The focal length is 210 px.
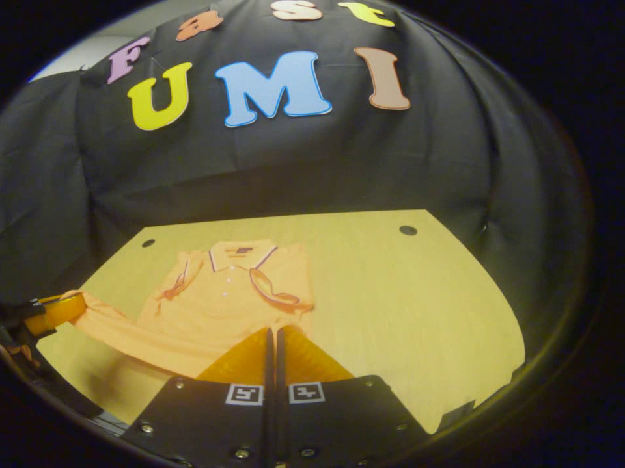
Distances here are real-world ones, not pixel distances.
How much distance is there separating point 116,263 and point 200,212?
1.208 ft

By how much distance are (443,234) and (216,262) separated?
0.620 metres

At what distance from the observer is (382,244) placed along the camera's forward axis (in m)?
0.505

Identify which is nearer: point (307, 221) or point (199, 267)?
point (199, 267)

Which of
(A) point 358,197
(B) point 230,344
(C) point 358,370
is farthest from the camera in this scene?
(A) point 358,197

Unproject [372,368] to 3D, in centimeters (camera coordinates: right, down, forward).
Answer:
(9.7, 21.2, 22.9)

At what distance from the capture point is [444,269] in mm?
400

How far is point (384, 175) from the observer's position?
0.639 metres

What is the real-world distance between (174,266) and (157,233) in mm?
291

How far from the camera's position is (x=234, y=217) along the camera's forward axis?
26.91 inches

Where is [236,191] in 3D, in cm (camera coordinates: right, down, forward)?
(-24.6, -16.1, 63.6)

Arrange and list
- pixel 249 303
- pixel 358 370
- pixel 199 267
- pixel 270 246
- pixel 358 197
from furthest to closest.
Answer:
1. pixel 358 197
2. pixel 270 246
3. pixel 199 267
4. pixel 249 303
5. pixel 358 370

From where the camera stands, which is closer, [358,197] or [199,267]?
[199,267]

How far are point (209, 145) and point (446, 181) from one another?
0.826 metres

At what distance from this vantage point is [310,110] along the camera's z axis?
519mm

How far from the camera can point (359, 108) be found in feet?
1.697

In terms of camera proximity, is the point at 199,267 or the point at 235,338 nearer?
the point at 235,338

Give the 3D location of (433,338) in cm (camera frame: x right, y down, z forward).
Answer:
(21.1, 18.7, 25.9)

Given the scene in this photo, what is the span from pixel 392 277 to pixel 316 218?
13.13 inches

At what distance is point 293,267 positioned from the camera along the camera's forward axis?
1.380ft

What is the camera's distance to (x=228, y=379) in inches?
2.67

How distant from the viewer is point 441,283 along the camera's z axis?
36.6cm

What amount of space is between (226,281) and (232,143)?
18.54 inches
